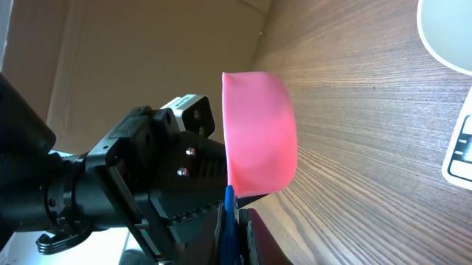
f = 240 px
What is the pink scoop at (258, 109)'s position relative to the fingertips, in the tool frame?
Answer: In the tool frame, the pink scoop at (258, 109) is offset from the fingertips by 0.01 m right, 0.03 m up and 0.03 m forward.
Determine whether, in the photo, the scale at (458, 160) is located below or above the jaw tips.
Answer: The scale at (458, 160) appears above the jaw tips in the photo.
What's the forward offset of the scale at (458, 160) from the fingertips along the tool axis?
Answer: Along where the gripper points, the separation between its tips and the scale at (458, 160) is 0.11 m.
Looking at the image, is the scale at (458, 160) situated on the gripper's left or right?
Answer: To center on the scale at (458, 160), the arm must translate right.
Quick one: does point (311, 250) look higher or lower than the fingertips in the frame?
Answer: In the frame, point (311, 250) appears lower than the fingertips.
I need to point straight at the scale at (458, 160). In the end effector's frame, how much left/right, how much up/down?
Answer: The in-plane displacement from the gripper axis to the scale at (458, 160) amounts to 0.19 m right and 0.04 m down.
